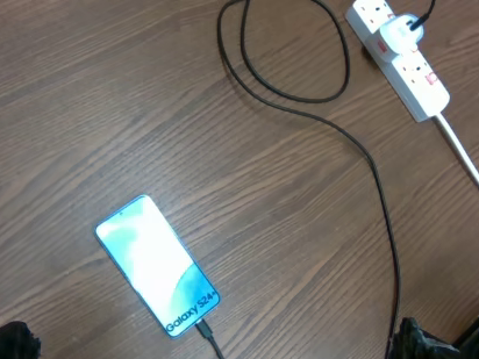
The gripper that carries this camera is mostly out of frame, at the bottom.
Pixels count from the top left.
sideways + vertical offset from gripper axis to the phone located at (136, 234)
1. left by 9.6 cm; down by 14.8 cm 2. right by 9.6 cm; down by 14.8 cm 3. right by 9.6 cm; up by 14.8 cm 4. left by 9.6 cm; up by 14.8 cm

1. left by 9.6 cm; down by 14.8 cm

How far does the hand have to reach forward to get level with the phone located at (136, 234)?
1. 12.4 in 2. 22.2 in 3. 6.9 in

1. 12.4 in

